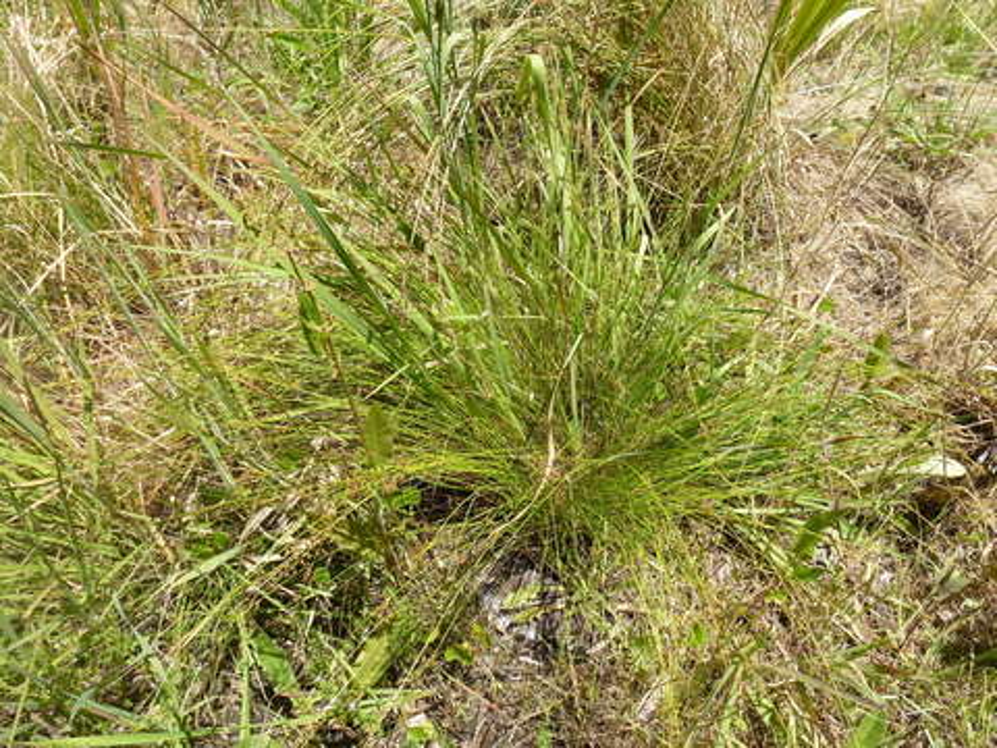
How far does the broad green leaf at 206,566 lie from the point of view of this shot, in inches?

Roughly 32.7 inches

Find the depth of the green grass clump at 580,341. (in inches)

Roughly 34.6 inches

